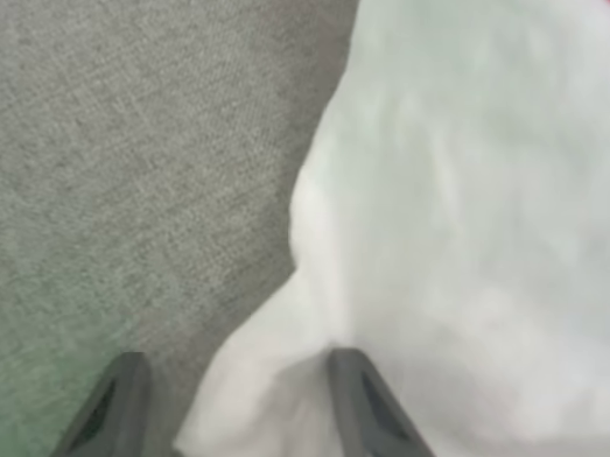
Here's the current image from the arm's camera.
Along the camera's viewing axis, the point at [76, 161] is 11.8 cm out.
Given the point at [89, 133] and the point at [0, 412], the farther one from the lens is the point at [89, 133].
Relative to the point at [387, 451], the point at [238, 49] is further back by 5.3 cm.
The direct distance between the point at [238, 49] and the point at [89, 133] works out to 4.0 cm.
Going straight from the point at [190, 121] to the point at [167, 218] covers 2.3 cm.
